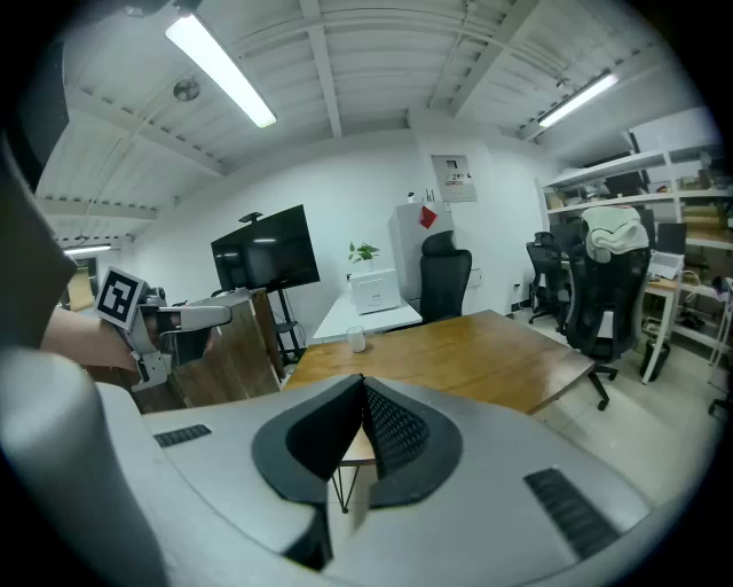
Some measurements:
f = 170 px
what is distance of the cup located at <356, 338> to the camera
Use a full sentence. The image puts the cup located at <356, 338> at a depth of 2.3 feet.
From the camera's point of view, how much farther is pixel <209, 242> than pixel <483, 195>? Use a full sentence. From the viewpoint, pixel <209, 242> is farther than pixel <483, 195> by approximately 1.0 feet.
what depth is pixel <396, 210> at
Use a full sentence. The depth of pixel <396, 210> is 4.6 feet.
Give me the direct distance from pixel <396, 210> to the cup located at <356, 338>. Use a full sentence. The distance from pixel <396, 210> to the cup located at <356, 338> is 3.8 feet.
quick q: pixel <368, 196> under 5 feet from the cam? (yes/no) No.
